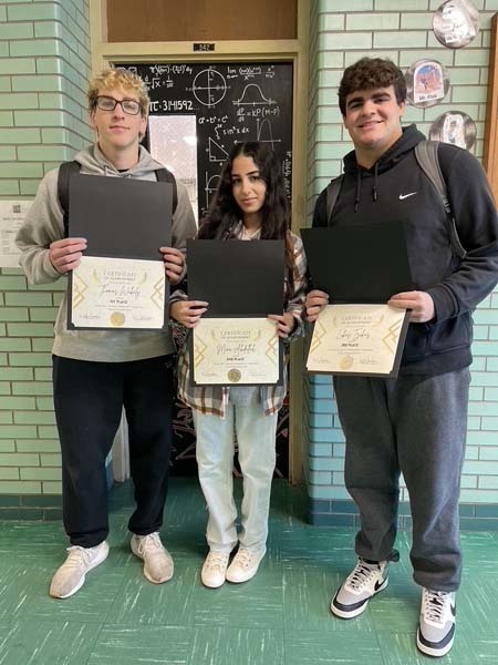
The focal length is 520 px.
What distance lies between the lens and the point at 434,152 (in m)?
1.56

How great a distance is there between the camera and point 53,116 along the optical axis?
7.25ft

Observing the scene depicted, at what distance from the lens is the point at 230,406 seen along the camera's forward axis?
1.88 metres

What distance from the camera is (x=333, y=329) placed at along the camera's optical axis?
1659mm

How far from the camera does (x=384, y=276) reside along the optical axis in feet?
5.09

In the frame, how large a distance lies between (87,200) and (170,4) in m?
1.43

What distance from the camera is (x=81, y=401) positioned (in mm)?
1879

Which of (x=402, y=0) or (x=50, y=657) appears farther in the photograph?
(x=402, y=0)

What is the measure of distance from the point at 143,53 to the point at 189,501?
222cm

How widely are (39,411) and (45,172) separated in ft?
3.56

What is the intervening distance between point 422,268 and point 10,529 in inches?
83.7

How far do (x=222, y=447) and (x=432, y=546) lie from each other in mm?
783

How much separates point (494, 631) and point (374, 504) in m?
0.54

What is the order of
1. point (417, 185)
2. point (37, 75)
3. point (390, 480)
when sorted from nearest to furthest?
point (417, 185) < point (390, 480) < point (37, 75)

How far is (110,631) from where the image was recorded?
1723mm

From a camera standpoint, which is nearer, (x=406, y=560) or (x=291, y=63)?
(x=406, y=560)

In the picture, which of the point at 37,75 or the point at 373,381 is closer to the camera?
the point at 373,381

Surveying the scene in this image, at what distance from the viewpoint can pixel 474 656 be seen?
162 centimetres

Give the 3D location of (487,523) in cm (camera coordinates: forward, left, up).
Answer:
(236, -109, -87)

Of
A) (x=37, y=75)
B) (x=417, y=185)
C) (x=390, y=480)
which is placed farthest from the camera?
(x=37, y=75)

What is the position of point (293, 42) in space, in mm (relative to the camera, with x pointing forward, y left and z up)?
(2469, -215, 1386)

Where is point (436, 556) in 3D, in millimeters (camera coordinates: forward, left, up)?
(1698, -618, -738)

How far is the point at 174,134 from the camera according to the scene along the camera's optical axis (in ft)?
8.52
